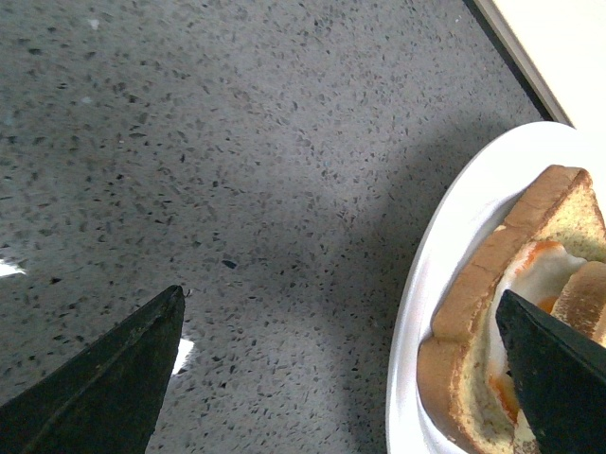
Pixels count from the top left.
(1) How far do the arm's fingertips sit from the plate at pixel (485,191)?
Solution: around 4.1 inches
